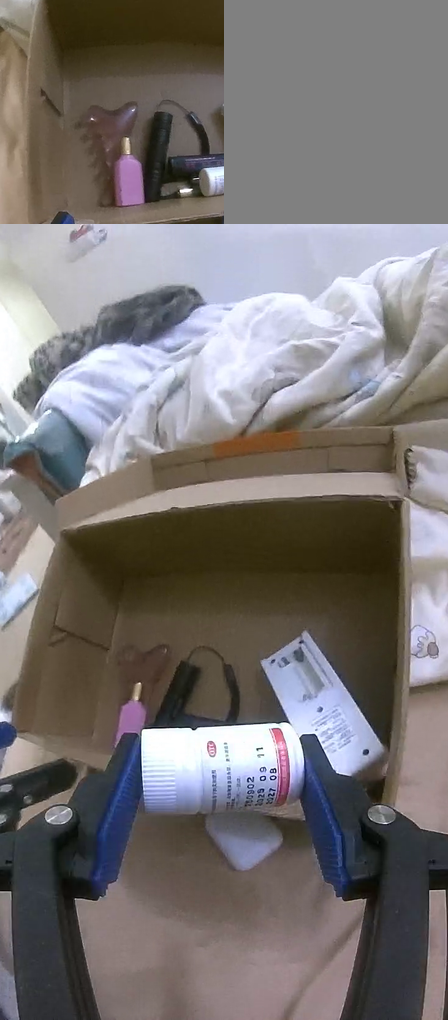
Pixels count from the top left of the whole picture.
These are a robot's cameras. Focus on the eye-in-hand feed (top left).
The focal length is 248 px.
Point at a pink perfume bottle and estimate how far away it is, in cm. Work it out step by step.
Pixel: (128, 176)
Edges: (114, 172), (141, 170)
Size in the image = sqrt((141 - 114)^2 + (172 - 170)^2) = 27 px
Physical size ≈ 2.5 cm
Distance from the camera = focal length * physical size / size in the image = 248 * 2.5 / 27 = 23.0 cm
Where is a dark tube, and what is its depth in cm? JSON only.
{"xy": [202, 162], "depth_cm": 24.0}
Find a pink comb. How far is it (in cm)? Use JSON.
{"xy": [107, 127], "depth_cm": 24.8}
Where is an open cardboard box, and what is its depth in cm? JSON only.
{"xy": [184, 4], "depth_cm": 20.3}
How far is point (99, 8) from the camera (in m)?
0.196
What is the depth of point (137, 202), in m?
0.217
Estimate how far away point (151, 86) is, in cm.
26.1
